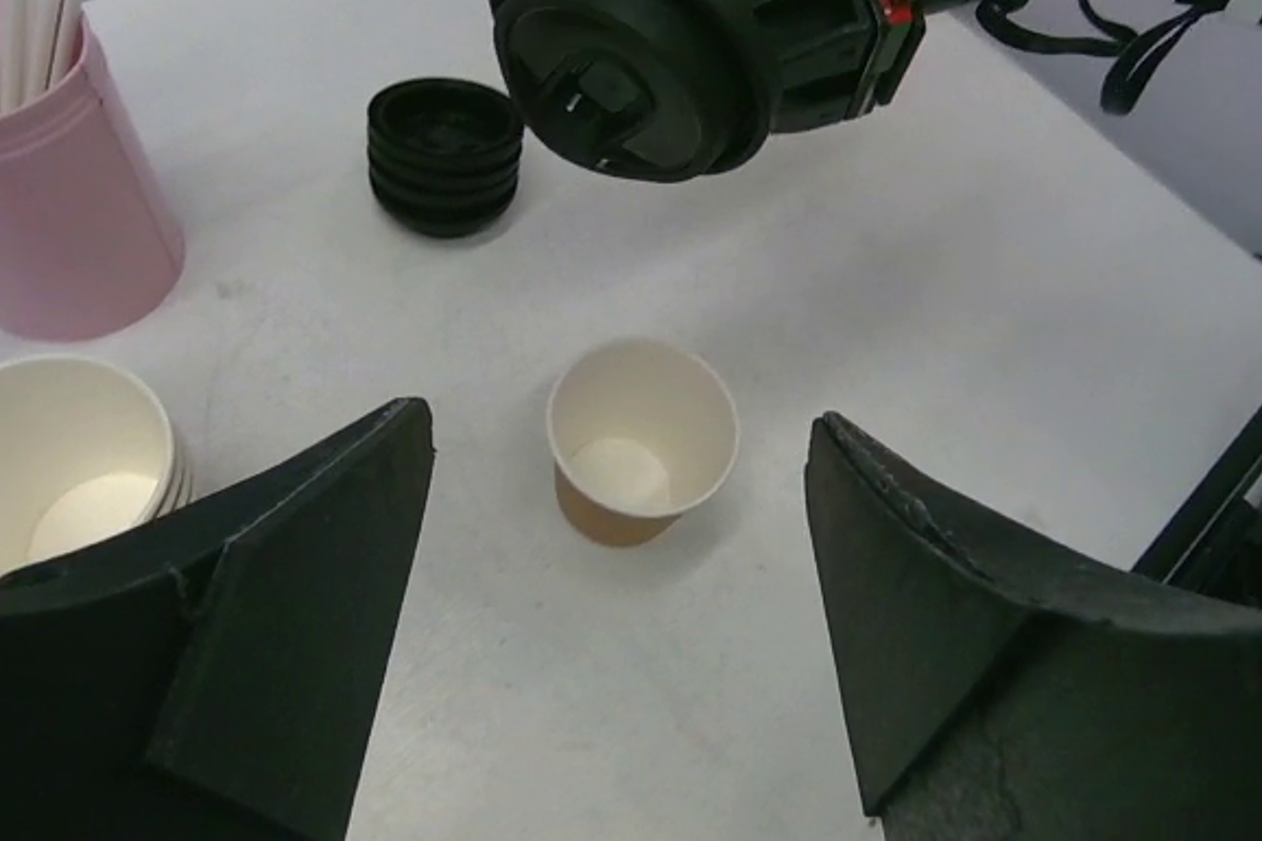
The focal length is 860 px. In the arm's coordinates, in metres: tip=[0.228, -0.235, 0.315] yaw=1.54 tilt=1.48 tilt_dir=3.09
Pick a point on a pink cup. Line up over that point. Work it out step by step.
Pink cup: at (64, 228)
Where the gripper would land: (509, 721)
Offset right in the image ≈ -0.225 m
Offset up in the image ≈ 0.179 m
Image right, in the arm's axes = (cos(yaw), sin(yaw)) = (cos(1.54), sin(1.54)) = (0.031, 1.000)
Image up, in the arm's axes = (-sin(yaw), cos(yaw)) = (-1.000, 0.031)
Move = offset right · image right + offset up · image up = -0.225 · (0.031, 1.000) + 0.179 · (-1.000, 0.031) = (-0.186, -0.219) m
Target = tip + move = (0.228, -0.235) + (-0.186, -0.219) = (0.042, -0.454) m
Length of the move = √((-0.186)² + (-0.219)²) = 0.287 m
Already lined up (within 0.02 m)? 0.287 ≥ 0.02, so no
